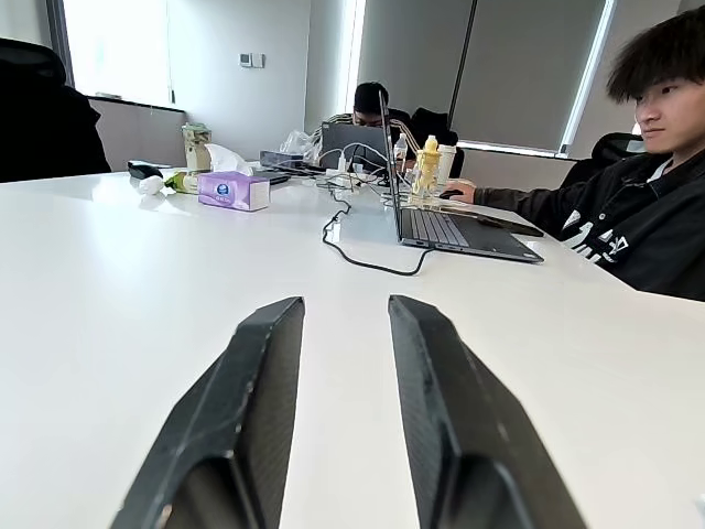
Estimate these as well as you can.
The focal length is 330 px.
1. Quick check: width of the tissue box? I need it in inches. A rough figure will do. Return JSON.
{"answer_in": 3}
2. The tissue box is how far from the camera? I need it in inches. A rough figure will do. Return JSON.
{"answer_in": 29}
